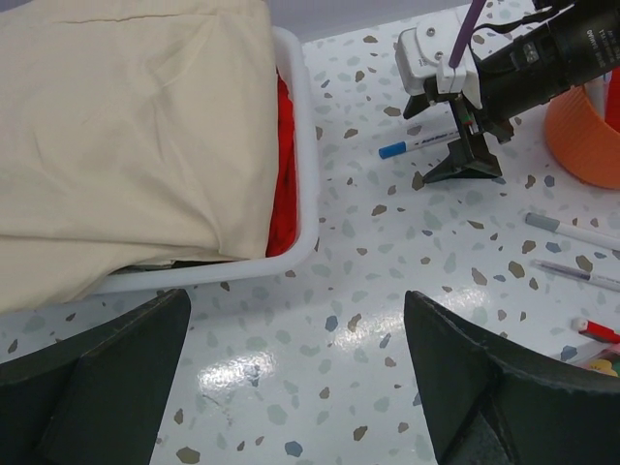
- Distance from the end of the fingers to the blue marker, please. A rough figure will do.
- 32 centimetres
